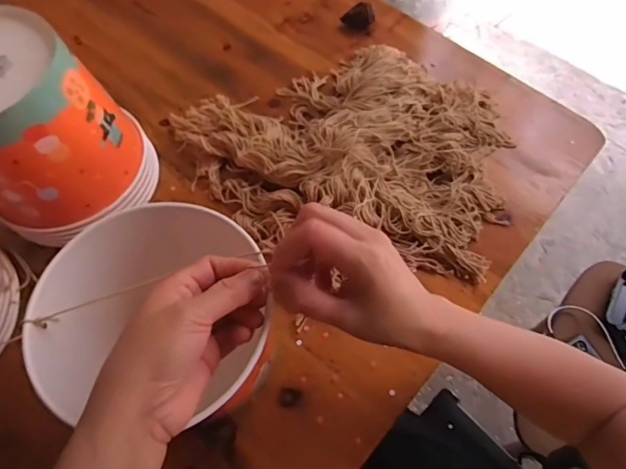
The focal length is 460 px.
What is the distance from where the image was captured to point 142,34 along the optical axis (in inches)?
25.35

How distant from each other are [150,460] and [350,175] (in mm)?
303

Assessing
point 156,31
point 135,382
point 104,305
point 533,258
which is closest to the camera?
point 135,382

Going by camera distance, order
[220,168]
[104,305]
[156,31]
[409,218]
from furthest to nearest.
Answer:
[156,31], [220,168], [409,218], [104,305]

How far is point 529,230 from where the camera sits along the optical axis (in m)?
0.47

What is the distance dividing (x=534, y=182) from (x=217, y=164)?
0.37 metres

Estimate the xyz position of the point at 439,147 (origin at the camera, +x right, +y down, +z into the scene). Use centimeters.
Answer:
(14.1, -9.7, 49.6)

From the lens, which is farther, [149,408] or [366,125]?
[366,125]

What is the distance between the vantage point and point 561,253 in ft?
3.91

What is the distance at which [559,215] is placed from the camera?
1221 mm

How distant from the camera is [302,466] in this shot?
15.73 inches

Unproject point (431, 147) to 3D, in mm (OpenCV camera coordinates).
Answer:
(131, -96, 494)

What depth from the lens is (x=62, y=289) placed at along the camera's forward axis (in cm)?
35.5

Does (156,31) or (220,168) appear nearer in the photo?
(220,168)

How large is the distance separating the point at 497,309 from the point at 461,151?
75.2 centimetres

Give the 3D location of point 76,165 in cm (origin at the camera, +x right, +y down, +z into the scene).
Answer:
(-20.5, -6.1, 43.4)

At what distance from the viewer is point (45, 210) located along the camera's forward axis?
0.46 meters

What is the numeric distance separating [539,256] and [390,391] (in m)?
0.95

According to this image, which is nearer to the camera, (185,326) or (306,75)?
(185,326)

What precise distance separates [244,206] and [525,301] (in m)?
0.91

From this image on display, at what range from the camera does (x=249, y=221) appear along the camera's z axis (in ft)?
1.64

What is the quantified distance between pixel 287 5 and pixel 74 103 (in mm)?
351

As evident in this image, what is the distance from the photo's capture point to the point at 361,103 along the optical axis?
516 millimetres
